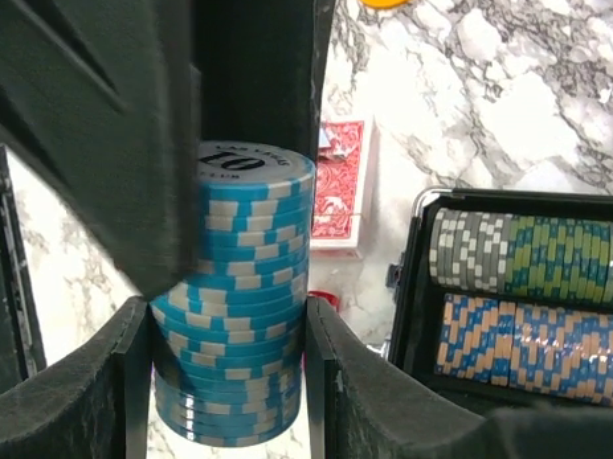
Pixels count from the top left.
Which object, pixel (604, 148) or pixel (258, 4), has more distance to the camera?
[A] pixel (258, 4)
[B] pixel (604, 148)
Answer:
B
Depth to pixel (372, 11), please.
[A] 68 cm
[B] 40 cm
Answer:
B
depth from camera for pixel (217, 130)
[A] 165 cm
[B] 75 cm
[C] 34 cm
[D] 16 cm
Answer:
D
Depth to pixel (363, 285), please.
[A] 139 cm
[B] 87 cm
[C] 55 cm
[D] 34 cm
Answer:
D
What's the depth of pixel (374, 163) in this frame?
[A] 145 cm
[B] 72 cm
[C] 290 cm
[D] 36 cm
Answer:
D
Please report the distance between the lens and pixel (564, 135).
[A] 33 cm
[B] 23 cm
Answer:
A
